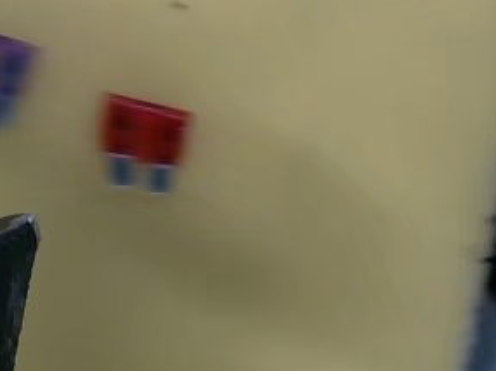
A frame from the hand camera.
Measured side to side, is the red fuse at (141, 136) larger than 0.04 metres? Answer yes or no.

no

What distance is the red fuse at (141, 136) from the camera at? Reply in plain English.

Depth: 0.146 metres.

